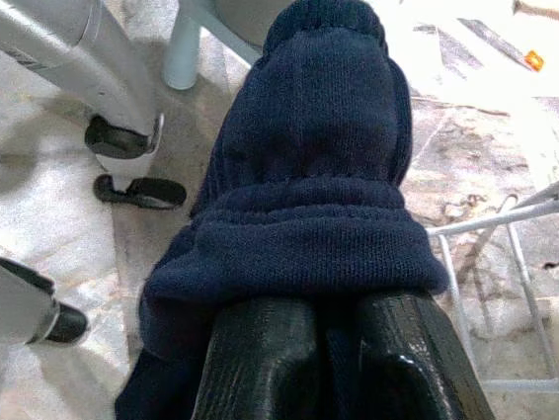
Query: Depth check: which is nearer the camera, the spot at (87,327) or the spot at (278,181)?
Result: The spot at (278,181)
Query: For the log: distance between the spot at (486,188) and the spot at (330,180) (cm)?
Result: 117.2 cm
Query: How far from the camera would you say the spot at (249,216) is (cm)?
Result: 7.8 cm
Query: Tell me how much more distant the spot at (40,268) is than the spot at (330,180). [cm]
Result: 69.1 cm
